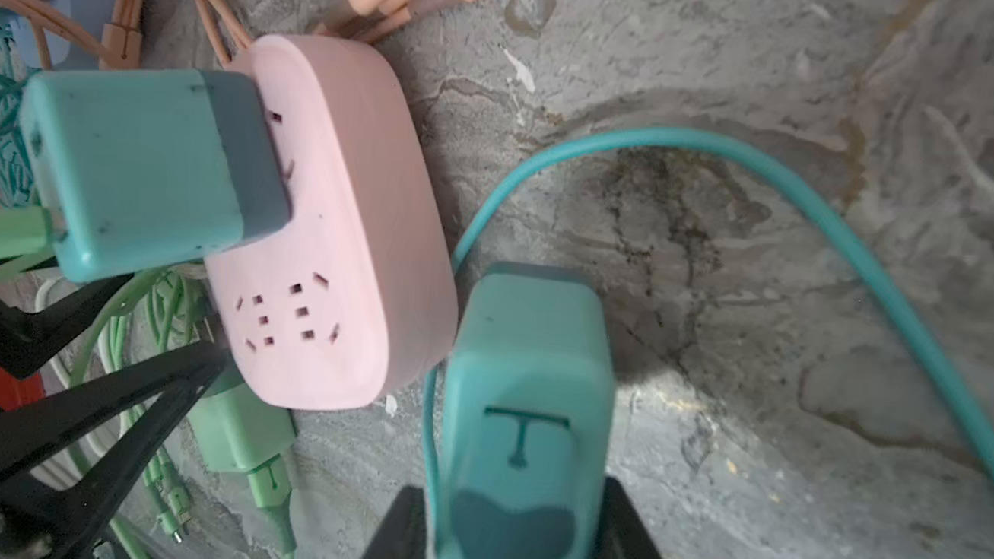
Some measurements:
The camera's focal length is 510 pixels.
**Question:** Measured only along the gripper's pointing direction, how far away from the fingertips is the boxy teal charger at x=149, y=170? Measure in metres. No need to be exact. Tell me briefly.
**Answer:** Still 0.04m.

**Question:** In this picture, the boxy teal charger at x=149, y=170 is left of the gripper or right? Tell me briefly.
**Answer:** Pretty sure it's left.

